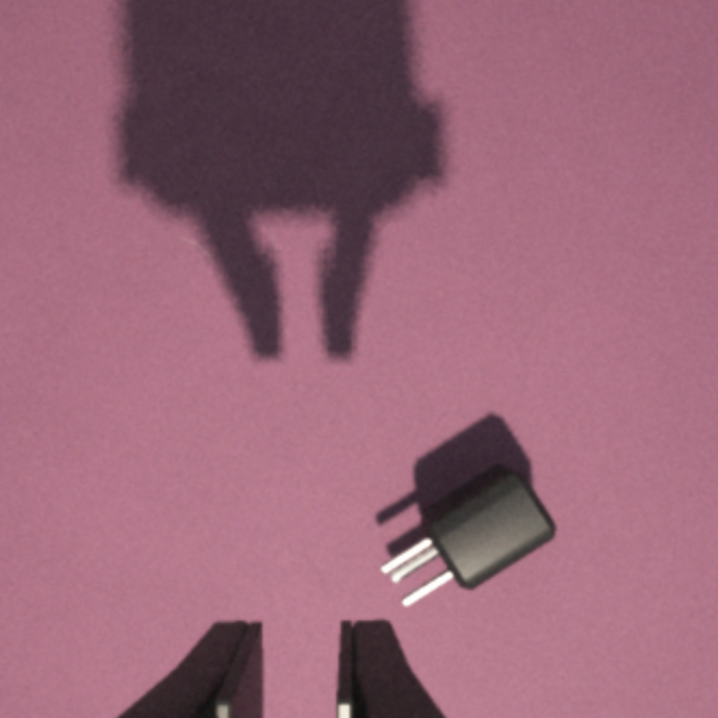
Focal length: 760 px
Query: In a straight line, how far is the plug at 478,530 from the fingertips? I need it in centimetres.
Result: Approximately 11 centimetres.
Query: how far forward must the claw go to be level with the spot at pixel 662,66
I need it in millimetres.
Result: Approximately 139 millimetres.
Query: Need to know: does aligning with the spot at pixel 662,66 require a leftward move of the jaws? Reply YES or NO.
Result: NO.
